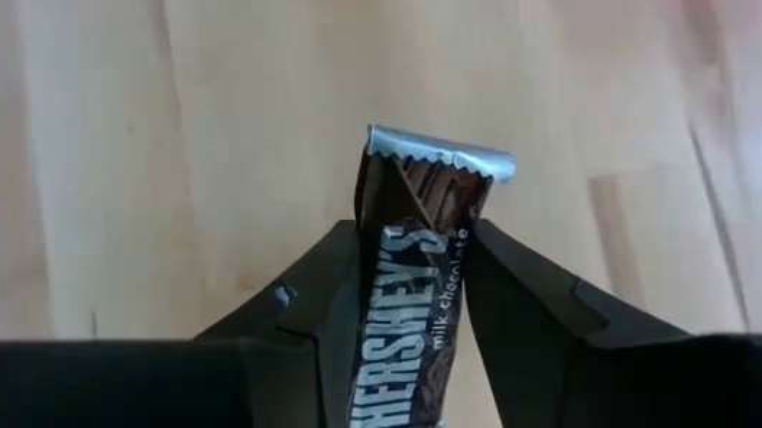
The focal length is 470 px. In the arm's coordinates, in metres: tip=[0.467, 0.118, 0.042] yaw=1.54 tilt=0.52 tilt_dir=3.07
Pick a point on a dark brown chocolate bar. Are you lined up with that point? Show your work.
Dark brown chocolate bar: at (428, 175)
Spot straight below the gripper: (421, 245)
Gap right in the image ≈ -0.001 m
Gap up in the image ≈ 0.014 m
Image right, in the arm's axes = (cos(yaw), sin(yaw)) = (cos(1.54), sin(1.54)) = (0.031, 1.000)
Image up, in the arm's axes = (-sin(yaw), cos(yaw)) = (-1.000, 0.031)
Move = gap right · image right + gap up · image up = -0.001 · (0.031, 1.000) + 0.014 · (-1.000, 0.031) = (-0.014, -0.001) m
New position = tip + move = (0.467, 0.118) + (-0.014, -0.001) = (0.453, 0.117) m
Length of the move = √((-0.014)² + (-0.001)²) = 0.014 m
Lined up (within 0.02 m)? 0.014 < 0.02, so yes
